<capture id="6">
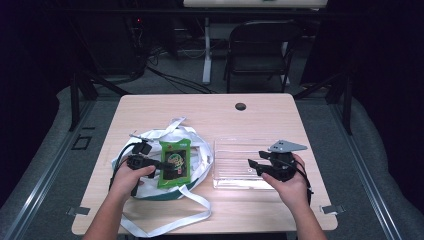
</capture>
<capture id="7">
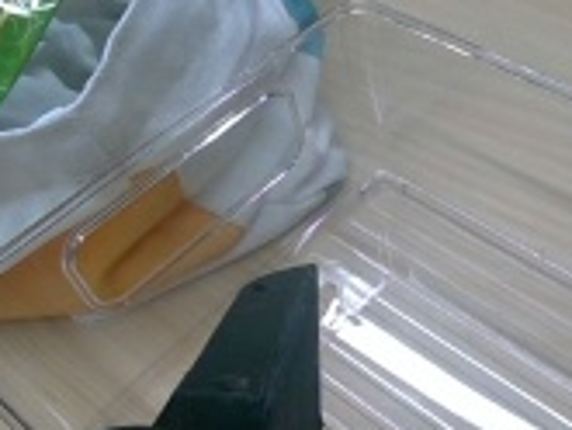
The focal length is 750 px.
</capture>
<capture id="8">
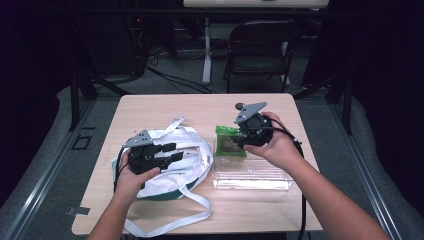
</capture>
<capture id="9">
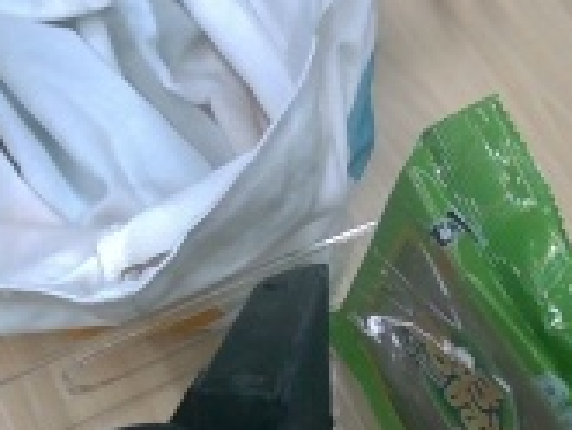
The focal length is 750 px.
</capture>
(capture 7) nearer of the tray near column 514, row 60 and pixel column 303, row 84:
Pixel column 303, row 84
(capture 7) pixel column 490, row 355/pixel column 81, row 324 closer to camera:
Pixel column 490, row 355
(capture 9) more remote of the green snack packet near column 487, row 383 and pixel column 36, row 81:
Pixel column 36, row 81
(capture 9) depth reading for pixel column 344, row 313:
26.9 cm
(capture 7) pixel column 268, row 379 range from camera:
7.6 cm
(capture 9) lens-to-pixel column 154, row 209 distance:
24.7 cm
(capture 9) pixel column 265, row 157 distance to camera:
22.5 cm
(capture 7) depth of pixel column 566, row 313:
24.0 cm
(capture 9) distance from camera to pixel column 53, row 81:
32.3 cm
